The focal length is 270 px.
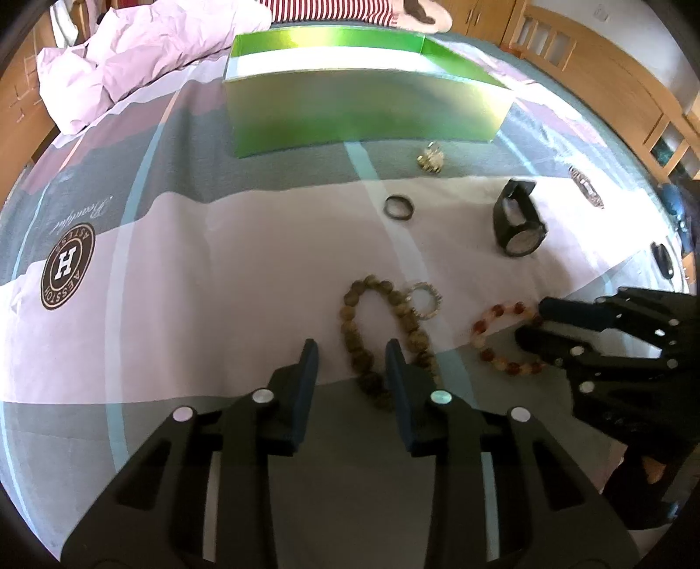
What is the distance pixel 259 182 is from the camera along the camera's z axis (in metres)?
0.180

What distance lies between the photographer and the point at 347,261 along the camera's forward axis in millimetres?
157

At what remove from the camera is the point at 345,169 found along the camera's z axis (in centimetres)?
19.5

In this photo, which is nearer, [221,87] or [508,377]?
[508,377]

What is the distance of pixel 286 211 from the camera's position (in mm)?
169

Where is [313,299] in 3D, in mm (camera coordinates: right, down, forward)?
(-20, 11, 143)

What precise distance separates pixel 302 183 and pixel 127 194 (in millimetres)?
159

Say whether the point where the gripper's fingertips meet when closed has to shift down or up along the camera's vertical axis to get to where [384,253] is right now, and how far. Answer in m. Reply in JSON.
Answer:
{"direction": "up", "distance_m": 0.050}

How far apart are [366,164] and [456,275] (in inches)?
4.37

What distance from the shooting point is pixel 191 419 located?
6.1cm

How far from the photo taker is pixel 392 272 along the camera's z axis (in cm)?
15.7

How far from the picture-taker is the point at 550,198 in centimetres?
22.2

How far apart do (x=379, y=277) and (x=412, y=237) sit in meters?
0.039

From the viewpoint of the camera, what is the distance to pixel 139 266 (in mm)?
137

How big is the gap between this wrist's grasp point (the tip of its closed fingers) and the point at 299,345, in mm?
25

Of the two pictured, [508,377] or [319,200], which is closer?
[508,377]

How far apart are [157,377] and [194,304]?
4.6cm

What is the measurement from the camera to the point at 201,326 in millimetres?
123

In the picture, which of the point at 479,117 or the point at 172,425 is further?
the point at 479,117

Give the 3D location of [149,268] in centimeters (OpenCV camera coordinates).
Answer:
(-12.5, -0.6, 13.4)

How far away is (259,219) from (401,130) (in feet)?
0.498

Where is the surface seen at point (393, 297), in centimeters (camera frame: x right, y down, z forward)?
(2.4, 1.1, 14.7)

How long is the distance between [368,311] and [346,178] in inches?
4.06

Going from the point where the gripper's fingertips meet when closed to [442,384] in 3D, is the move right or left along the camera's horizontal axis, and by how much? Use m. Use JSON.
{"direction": "right", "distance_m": 0.049}

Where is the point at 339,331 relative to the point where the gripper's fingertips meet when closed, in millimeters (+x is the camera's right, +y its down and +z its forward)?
(-5, -7, 6)

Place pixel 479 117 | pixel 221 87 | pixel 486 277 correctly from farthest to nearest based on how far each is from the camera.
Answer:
pixel 221 87
pixel 479 117
pixel 486 277

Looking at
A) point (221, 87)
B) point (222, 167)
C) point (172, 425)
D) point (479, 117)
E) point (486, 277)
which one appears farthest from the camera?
point (221, 87)
